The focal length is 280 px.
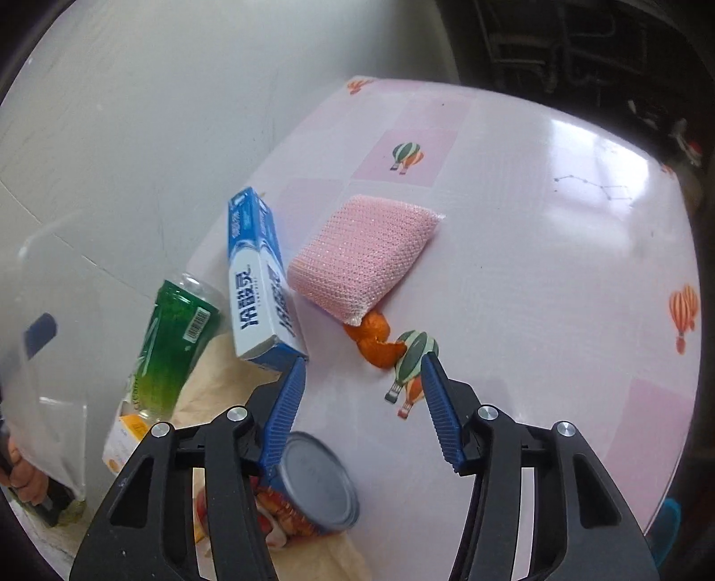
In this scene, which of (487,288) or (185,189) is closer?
(487,288)

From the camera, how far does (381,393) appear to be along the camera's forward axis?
0.537ft

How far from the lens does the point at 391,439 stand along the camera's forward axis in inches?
5.79

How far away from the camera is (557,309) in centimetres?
14.5

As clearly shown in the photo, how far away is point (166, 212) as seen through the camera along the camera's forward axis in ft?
0.99

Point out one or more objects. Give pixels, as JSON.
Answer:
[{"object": "red can", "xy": [313, 491]}]

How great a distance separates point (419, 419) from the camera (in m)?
0.15

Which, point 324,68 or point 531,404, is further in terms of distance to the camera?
point 324,68

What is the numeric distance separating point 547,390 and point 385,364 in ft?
0.34

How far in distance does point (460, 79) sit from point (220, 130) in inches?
41.17

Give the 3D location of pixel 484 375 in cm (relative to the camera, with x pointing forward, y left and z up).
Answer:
(14.7, -7.1, -4.8)

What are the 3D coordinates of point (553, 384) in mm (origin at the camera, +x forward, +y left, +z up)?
(127, -111, -52)

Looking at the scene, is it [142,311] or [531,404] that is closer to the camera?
[531,404]

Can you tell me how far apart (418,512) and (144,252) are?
0.43m

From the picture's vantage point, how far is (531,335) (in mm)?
146

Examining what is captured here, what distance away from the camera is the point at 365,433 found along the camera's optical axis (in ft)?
0.51

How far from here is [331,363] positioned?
18.7cm

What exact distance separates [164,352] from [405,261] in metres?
0.22
